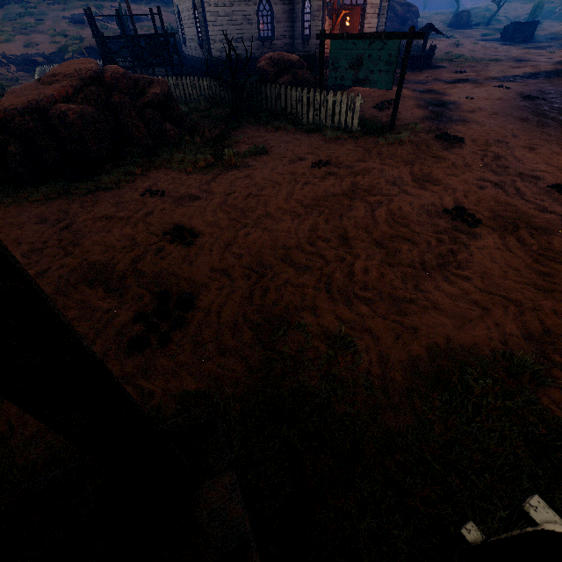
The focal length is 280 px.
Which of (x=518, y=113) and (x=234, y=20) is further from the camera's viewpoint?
(x=234, y=20)

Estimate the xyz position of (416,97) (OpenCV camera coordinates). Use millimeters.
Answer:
(5688, -7713, 11781)

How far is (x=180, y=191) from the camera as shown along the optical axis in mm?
5941

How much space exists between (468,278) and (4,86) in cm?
3018

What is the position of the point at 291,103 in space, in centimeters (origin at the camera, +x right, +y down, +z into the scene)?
(37, -604, 955)

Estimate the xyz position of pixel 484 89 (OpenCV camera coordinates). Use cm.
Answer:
(937, -884, 1295)

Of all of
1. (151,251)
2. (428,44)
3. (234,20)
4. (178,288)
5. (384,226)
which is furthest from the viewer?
(428,44)

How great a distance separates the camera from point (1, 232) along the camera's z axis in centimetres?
500

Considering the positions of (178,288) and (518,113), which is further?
(518,113)

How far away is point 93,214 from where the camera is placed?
5.36 m

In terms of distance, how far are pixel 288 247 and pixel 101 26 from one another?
40.3 m

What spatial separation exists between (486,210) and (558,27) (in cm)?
5778

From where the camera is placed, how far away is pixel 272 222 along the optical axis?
4938 mm

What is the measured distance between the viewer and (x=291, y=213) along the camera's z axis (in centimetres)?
515

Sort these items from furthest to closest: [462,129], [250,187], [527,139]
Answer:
[462,129] > [527,139] > [250,187]

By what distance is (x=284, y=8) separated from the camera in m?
18.5

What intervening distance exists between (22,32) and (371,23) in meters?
32.7

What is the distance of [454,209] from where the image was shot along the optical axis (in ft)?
16.3

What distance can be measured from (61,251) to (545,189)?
8.75 m

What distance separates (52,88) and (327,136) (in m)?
6.71

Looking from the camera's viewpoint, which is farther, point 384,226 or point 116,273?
point 384,226

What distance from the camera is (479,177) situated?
5.95m

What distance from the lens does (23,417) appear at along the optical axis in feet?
8.34
